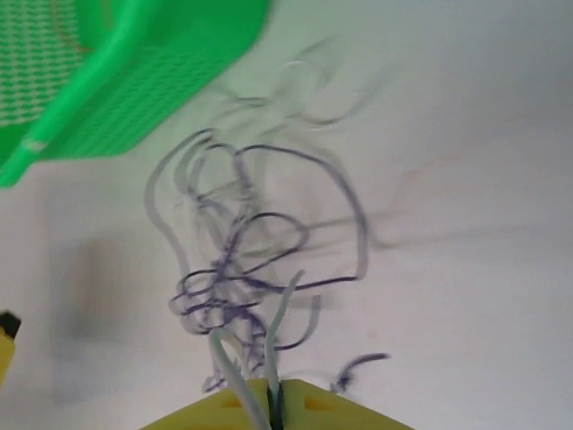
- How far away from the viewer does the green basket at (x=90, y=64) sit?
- 8.2in
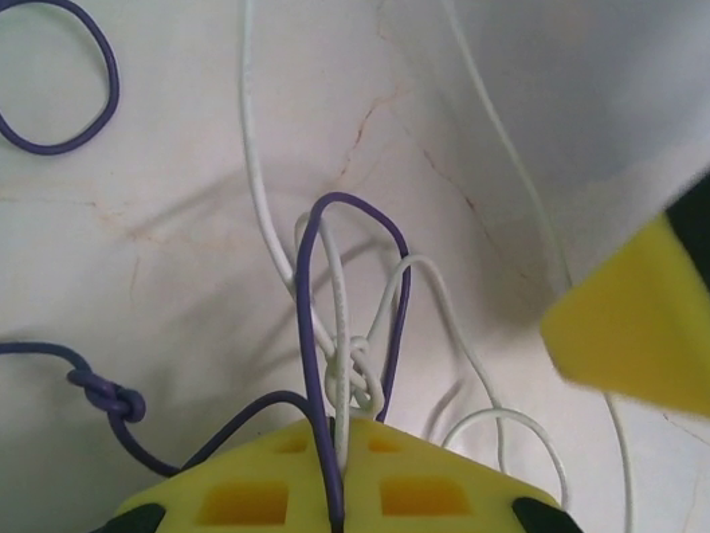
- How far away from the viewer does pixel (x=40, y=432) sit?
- 3.3in
